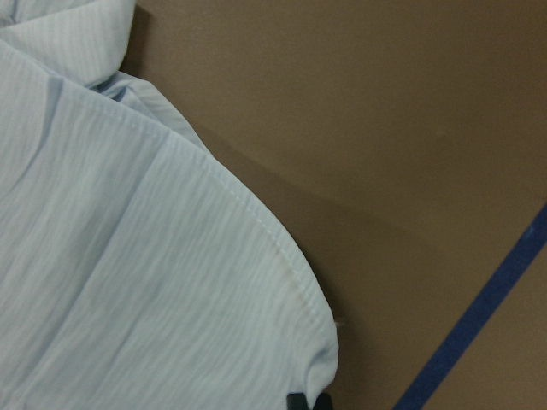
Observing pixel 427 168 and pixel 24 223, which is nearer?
pixel 427 168

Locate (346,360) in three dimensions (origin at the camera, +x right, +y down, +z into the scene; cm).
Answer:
(3.4, 7.4, 18.5)

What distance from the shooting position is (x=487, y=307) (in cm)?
17.7

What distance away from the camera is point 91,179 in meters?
0.194

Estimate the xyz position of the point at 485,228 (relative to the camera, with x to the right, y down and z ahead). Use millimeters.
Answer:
(94, 11, 177)

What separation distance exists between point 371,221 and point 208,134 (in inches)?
3.51

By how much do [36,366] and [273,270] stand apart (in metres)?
0.133

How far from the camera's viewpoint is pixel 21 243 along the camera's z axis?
0.205 metres

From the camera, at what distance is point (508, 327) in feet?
0.576

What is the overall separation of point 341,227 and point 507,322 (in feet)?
0.276

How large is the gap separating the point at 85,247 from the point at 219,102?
97mm

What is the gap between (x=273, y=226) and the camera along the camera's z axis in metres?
0.180

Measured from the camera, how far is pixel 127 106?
0.195 meters

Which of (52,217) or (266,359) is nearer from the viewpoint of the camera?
(266,359)

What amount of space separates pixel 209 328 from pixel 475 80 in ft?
0.553

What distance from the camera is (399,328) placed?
182mm

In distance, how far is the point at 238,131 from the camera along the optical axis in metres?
0.192

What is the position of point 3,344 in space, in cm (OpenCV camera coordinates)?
(-13.9, 7.2, 20.1)

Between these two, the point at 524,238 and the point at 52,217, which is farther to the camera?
the point at 52,217

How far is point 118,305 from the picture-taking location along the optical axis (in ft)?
0.645

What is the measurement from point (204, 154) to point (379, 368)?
5.12 inches
